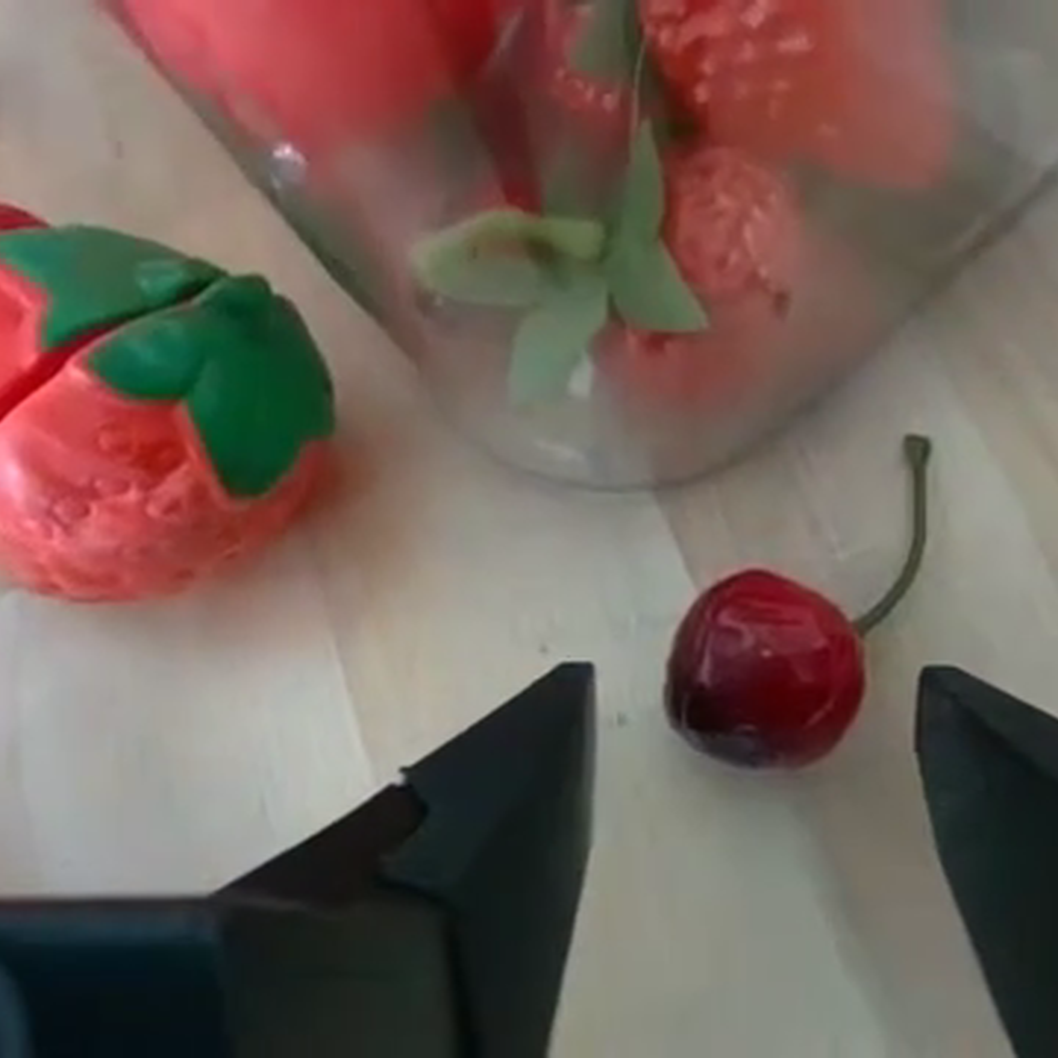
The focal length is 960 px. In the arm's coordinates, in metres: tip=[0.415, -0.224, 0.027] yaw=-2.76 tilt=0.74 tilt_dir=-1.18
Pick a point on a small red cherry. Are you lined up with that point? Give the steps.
Small red cherry: pixel (765, 674)
Where the gripper would land if lowered straight down: (760, 704)
Gap right in the image: about 0.000 m
Gap up in the image: about 0.002 m
Image right, in the arm's axes = (cos(yaw), sin(yaw)) = (cos(-2.76), sin(-2.76)) = (-0.928, -0.372)
Image up, in the arm's axes = (-sin(yaw), cos(yaw)) = (0.372, -0.928)
Move = gap right * image right + gap up * image up = 0.000 * (-0.928, -0.372) + 0.002 * (0.372, -0.928) = (0.001, -0.002) m
Target = tip + move = (0.415, -0.224) + (0.001, -0.002) = (0.416, -0.226) m
Distance to move = sqrt(0.001^2 + (-0.002)^2) = 0.002 m
Lined up (within 0.02 m)? 0.002 < 0.02, so yes
